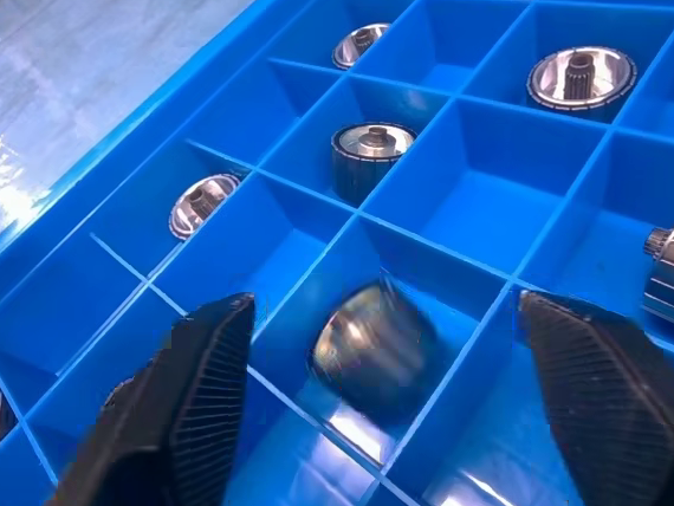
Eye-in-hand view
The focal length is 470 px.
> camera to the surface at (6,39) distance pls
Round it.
Somewhere near 50 centimeters.
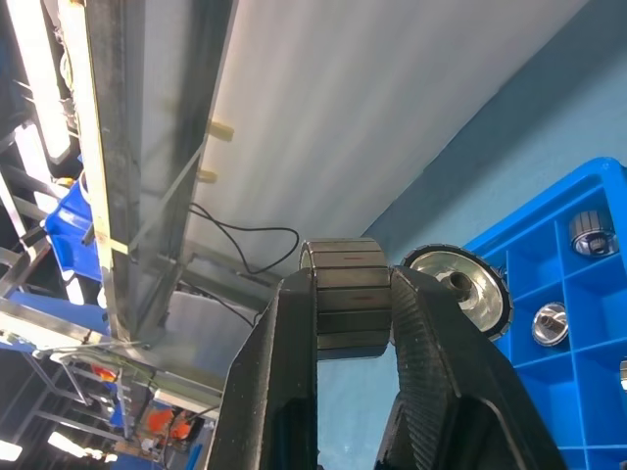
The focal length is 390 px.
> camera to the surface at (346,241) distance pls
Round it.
Somewhere near 12 centimeters.
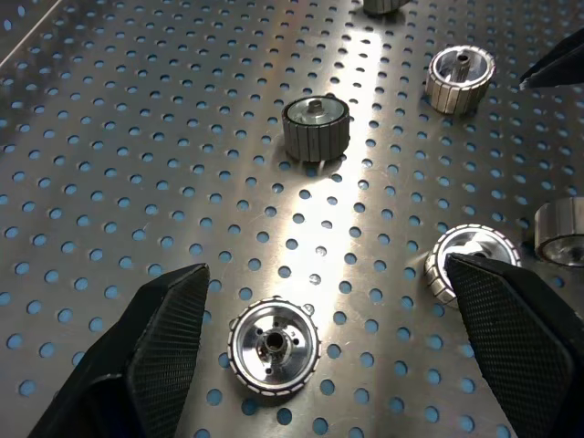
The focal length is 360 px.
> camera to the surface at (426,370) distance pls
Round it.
Somewhere near 17 centimeters.
